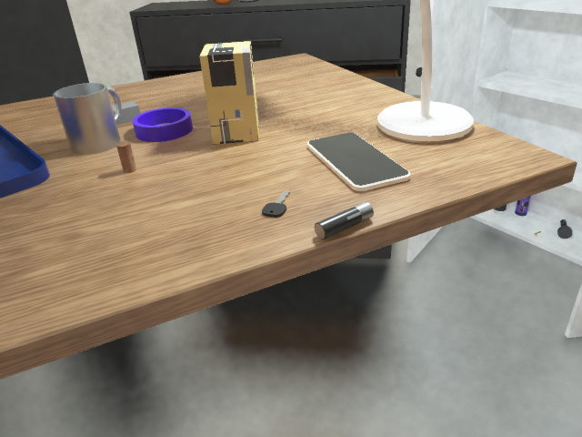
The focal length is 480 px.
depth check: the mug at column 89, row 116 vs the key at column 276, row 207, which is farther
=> the mug
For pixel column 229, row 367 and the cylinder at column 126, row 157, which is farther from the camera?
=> pixel column 229, row 367
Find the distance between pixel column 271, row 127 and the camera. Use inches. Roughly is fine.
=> approximately 30 inches
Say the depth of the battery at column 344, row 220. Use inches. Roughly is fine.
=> approximately 19 inches
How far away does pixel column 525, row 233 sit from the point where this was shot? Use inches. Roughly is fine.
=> approximately 71 inches
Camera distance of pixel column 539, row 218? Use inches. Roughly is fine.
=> approximately 74 inches
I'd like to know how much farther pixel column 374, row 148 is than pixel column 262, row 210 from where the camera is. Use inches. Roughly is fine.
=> approximately 4 inches
